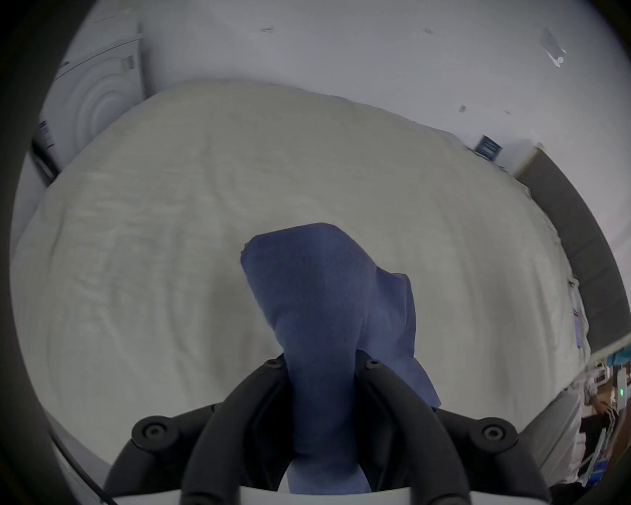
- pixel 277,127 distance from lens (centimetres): 42.6
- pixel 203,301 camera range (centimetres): 20.6
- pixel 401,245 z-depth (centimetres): 30.4
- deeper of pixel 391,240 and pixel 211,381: pixel 391,240
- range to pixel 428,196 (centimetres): 39.4
